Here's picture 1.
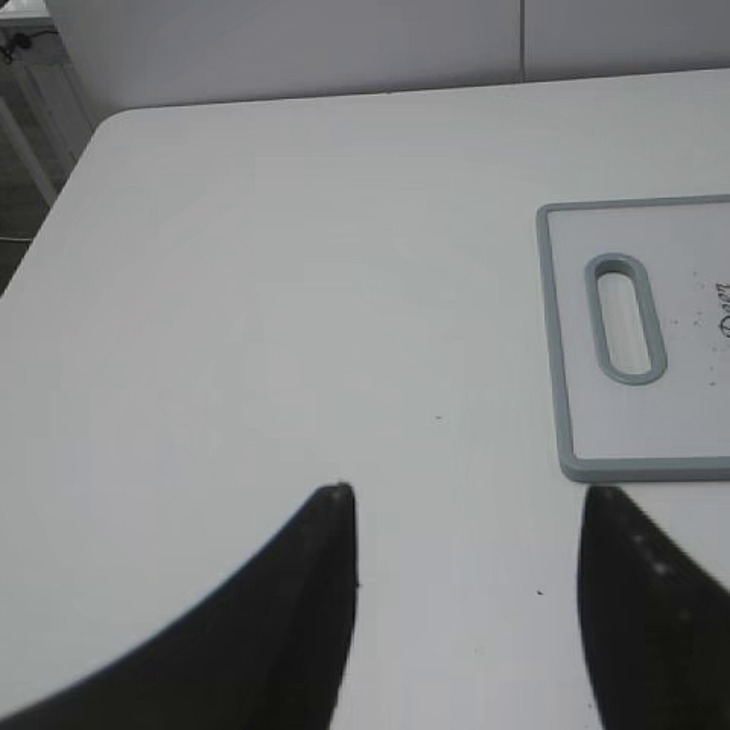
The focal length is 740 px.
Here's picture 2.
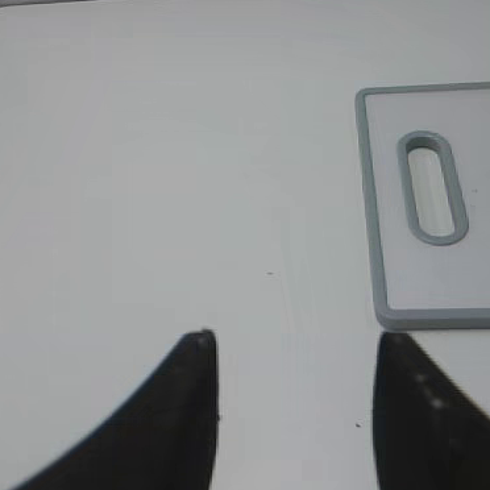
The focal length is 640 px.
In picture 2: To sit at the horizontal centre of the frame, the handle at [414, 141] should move left.
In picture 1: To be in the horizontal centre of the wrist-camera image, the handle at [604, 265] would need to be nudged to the left.
